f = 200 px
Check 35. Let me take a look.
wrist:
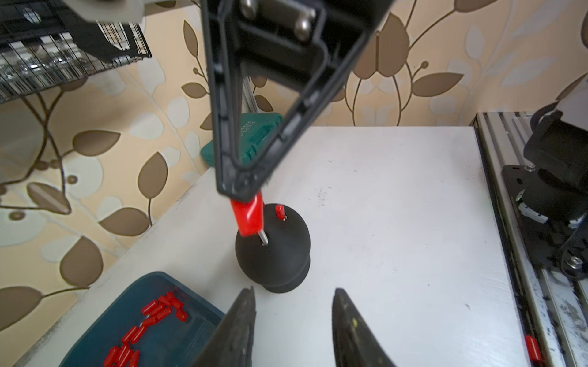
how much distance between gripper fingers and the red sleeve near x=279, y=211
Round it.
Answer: about 19 centimetres
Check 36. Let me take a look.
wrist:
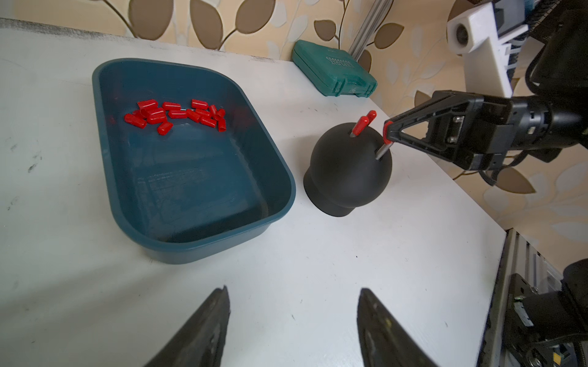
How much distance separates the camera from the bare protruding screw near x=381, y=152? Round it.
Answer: about 27 centimetres
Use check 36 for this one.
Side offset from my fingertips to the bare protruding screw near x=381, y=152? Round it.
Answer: 12 centimetres right
